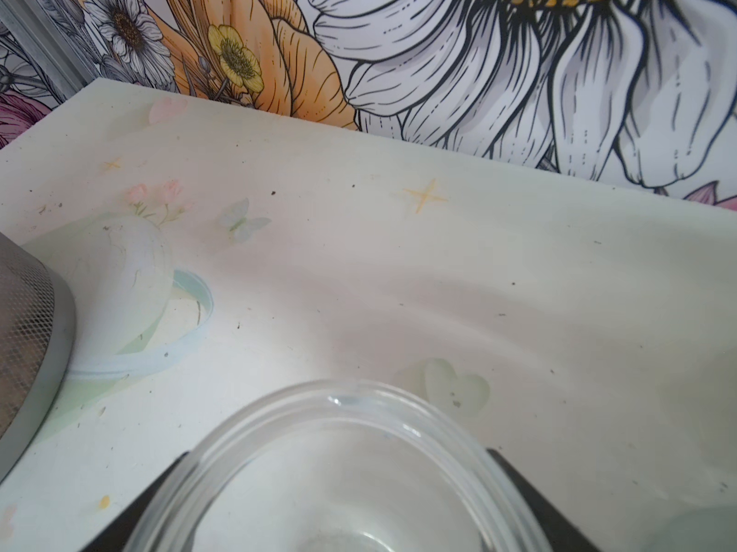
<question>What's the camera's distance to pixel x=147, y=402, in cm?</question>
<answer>Estimated at 17.7 cm.</answer>
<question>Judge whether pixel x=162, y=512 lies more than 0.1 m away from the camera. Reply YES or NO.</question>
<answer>NO</answer>
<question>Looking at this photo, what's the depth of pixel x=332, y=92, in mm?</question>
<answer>It's 287 mm away.</answer>
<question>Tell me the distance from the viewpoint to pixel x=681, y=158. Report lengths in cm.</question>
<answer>Maybe 21.8 cm.</answer>
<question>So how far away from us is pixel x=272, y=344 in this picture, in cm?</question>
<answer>Estimated at 19.2 cm.</answer>
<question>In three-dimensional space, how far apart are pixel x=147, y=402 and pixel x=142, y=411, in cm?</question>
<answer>Looks like 0.5 cm.</answer>
